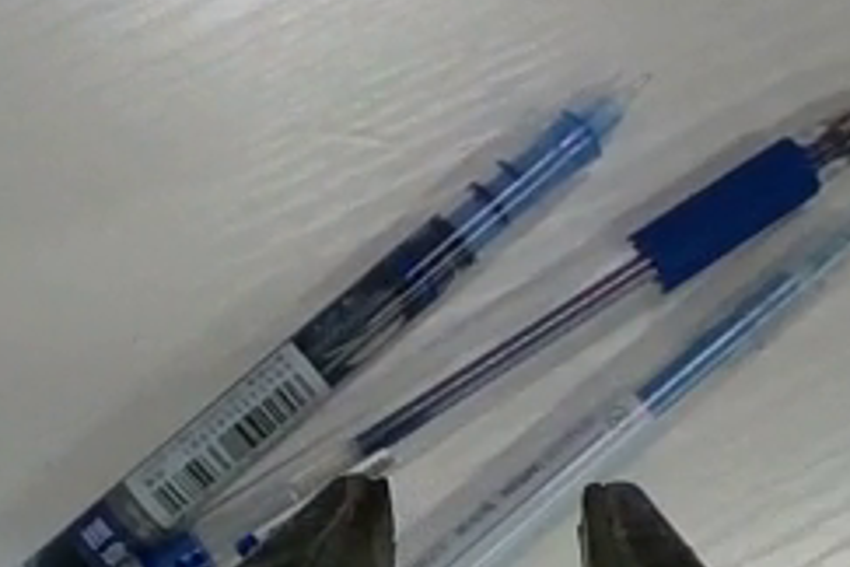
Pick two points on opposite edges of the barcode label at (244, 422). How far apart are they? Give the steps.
Real span ≈ 2.9 cm
Endpoints: (143, 509), (311, 366)
Apparent span = sqrt((311 - 143)^2 + (509 - 366)^2) = 221 px
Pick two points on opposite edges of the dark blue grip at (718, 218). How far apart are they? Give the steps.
Real span ≈ 2.9 cm
Endpoints: (652, 262), (810, 159)
Apparent span = sqrt((810 - 652)^2 + (262 - 159)^2) = 189 px
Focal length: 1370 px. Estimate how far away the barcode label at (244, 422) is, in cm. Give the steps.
Depth = focal length * real span / apparent span = 1370 * 2.9 / 221 = 18.0 cm
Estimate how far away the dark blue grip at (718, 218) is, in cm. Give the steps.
Depth = focal length * real span / apparent span = 1370 * 2.9 / 189 = 21.0 cm
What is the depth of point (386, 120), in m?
0.197
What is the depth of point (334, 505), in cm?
13.2
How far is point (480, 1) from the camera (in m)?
0.200
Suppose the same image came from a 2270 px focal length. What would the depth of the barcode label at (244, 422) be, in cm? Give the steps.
Depth = focal length * real span / apparent span = 2270 * 2.9 / 221 = 29.8 cm
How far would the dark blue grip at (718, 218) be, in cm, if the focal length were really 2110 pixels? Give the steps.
Depth = focal length * real span / apparent span = 2110 * 2.9 / 189 = 32.4 cm
